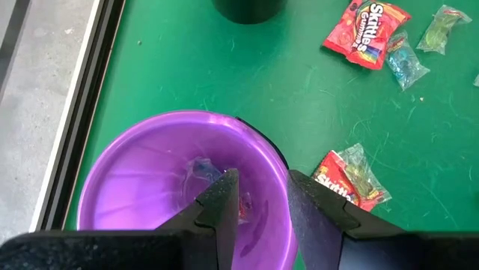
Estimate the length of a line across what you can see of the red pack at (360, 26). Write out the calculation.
Real size ≈ 6.5 cm
Opposite edges: (342, 16), (387, 42)
Size in the image = √((387 - 342)² + (42 - 16)²) = 52 px
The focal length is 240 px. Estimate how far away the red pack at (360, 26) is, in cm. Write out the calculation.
Distance = focal length × real size / size in the image = 240 × 6.5 / 52 = 30.0 cm
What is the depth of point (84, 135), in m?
0.323
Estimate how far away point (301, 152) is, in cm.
31.2
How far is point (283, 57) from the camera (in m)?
0.322
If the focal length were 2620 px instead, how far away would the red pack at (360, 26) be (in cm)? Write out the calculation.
Distance = focal length × real size / size in the image = 2620 × 6.5 / 52 = 327.5 cm
